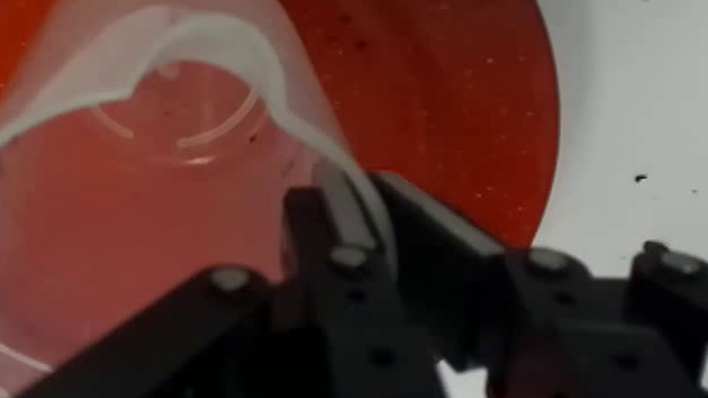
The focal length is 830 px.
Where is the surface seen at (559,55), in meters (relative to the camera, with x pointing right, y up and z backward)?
(0.074, 0.054, -0.322)

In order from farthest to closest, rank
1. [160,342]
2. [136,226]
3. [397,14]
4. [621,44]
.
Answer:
[621,44]
[397,14]
[136,226]
[160,342]

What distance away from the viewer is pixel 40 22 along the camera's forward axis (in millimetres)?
259

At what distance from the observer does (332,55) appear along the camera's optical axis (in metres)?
0.289

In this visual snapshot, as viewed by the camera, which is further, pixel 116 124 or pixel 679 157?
pixel 679 157

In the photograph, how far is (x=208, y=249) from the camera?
0.734 ft

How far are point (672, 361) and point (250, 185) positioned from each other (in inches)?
5.80

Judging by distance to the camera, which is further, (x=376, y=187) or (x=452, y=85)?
(x=452, y=85)

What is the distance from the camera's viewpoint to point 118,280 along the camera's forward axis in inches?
8.28

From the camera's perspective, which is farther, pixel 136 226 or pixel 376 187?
pixel 136 226

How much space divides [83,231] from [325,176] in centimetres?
8.2

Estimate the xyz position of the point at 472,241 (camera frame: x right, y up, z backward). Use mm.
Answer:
(18, -7, -140)

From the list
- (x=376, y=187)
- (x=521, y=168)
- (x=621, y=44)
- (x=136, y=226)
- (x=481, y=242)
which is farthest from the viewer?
(x=621, y=44)

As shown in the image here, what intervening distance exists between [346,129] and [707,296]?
0.616 feet

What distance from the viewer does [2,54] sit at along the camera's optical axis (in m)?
0.263

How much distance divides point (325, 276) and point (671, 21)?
0.796 ft

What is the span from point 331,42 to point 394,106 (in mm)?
33

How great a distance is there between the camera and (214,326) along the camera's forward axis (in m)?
0.110

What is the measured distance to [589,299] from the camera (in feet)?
0.416

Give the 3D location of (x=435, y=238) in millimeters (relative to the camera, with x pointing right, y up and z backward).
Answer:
(13, -6, -143)

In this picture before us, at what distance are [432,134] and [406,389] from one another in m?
0.212

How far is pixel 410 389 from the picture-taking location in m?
0.097

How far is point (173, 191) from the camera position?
0.776ft
